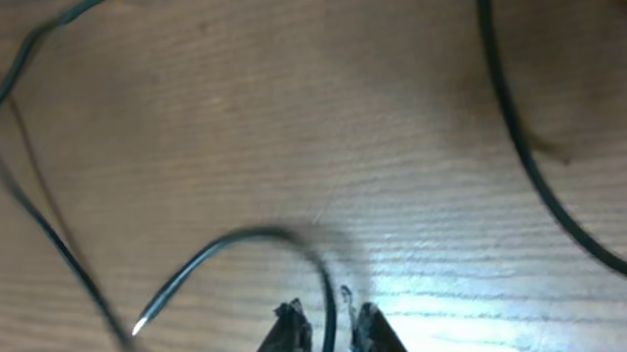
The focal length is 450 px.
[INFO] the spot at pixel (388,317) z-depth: 193mm
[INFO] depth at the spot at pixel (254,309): 217mm
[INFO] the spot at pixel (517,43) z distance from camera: 169mm
